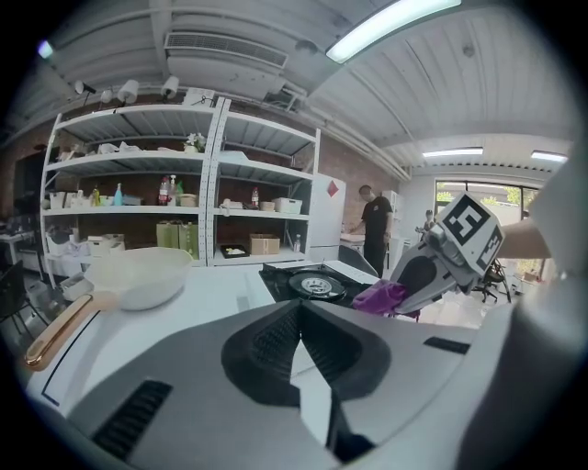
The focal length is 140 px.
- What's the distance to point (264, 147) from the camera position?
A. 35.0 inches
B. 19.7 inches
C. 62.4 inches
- C.
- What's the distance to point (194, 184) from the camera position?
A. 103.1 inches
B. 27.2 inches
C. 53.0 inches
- C.
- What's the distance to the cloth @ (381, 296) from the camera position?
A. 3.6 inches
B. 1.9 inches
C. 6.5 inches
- C.
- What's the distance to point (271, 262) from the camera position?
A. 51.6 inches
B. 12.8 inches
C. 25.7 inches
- A.
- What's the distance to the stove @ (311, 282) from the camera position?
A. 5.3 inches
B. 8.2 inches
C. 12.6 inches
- C.
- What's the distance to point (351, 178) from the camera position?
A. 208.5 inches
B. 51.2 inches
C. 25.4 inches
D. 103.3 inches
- D.
